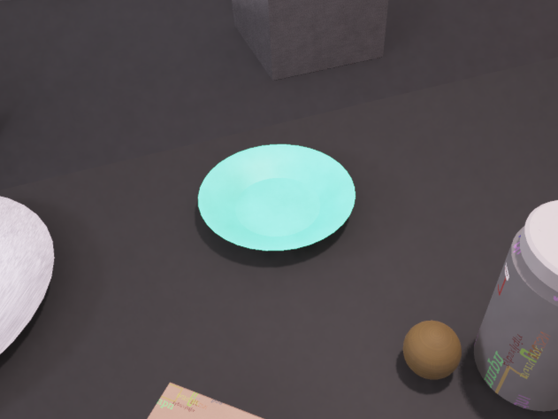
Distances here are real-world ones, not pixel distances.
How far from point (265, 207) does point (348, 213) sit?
8.1cm

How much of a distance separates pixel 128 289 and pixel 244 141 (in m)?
0.213

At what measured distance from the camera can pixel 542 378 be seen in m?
0.326

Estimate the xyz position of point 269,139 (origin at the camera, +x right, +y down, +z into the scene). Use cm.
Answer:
(-1.0, -7.6, 58.9)

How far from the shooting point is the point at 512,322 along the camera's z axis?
0.319 meters

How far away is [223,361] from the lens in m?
0.397

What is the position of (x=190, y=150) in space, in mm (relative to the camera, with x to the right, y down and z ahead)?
(-93, -63, 580)

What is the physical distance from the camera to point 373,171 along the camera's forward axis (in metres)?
0.544

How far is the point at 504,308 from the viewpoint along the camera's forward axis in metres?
0.324

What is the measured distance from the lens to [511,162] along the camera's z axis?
545mm

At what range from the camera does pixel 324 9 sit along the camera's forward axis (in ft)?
7.525

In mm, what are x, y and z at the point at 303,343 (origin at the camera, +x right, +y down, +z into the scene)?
(19, 100, 405)

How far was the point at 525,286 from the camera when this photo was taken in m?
0.297

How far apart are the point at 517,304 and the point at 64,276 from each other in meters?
0.352

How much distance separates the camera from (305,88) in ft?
7.838

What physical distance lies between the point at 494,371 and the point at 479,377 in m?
0.026
